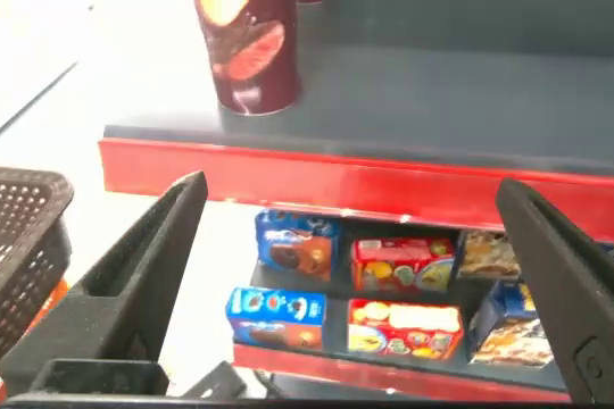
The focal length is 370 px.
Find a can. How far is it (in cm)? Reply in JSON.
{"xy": [247, 26], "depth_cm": 21.7}
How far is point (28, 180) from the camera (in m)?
0.327
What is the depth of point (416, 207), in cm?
24.3
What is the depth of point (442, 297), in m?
0.558
